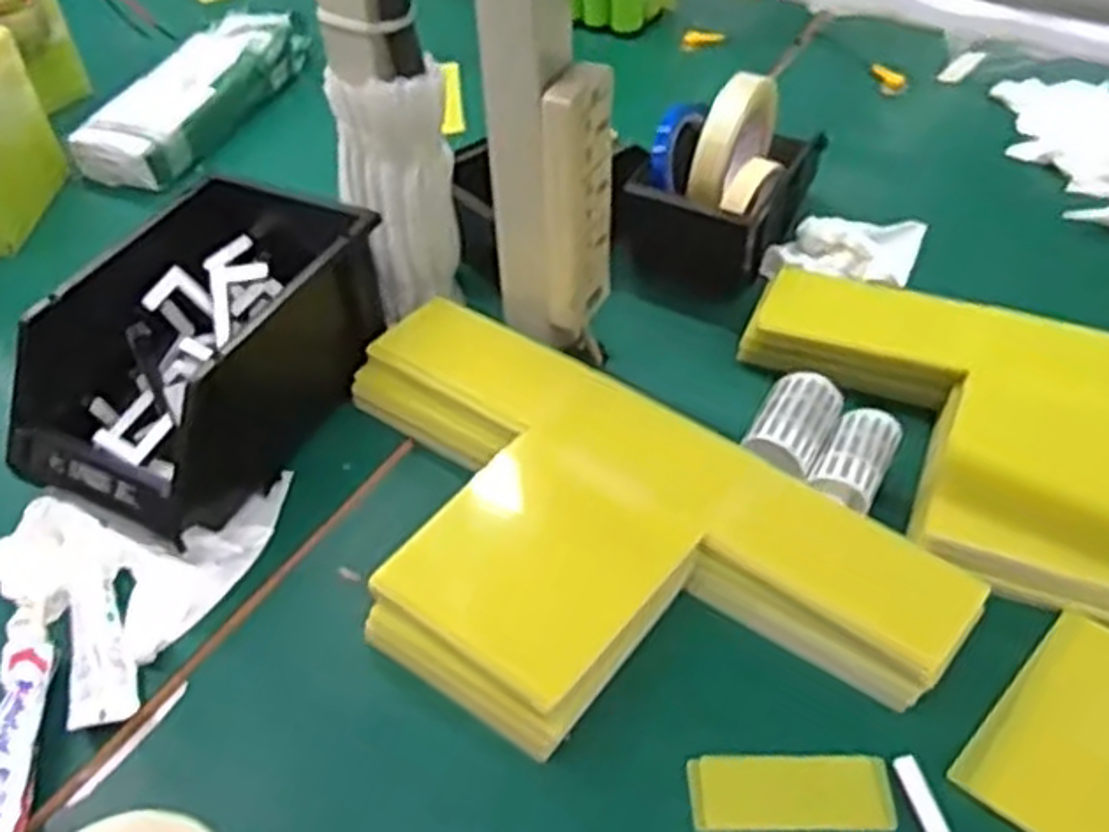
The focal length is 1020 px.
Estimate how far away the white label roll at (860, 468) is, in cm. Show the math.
Opposite edges: (884, 411), (836, 500)
True size ≈ 6.6 cm
Size in pixels = √((884 − 836)² + (500 − 411)²) = 101 px
Distance from the camera = focal length × true size / size in pixels = 1020 × 6.6 / 101 = 66.7 cm
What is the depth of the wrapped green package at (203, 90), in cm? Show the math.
Opposite edges: (87, 179), (295, 15)
True size ≈ 26.8 cm
Size in pixels = √((295 − 87)² + (179 − 15)²) = 265 px
Distance from the camera = focal length × true size / size in pixels = 1020 × 26.8 / 265 = 103.2 cm
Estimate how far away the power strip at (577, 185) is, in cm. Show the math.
Opposite edges: (577, 63), (577, 338)
True size ≈ 18.0 cm
Size in pixels = 338 − 63 = 275 px
Distance from the camera = focal length × true size / size in pixels = 1020 × 18.0 / 275 = 66.8 cm
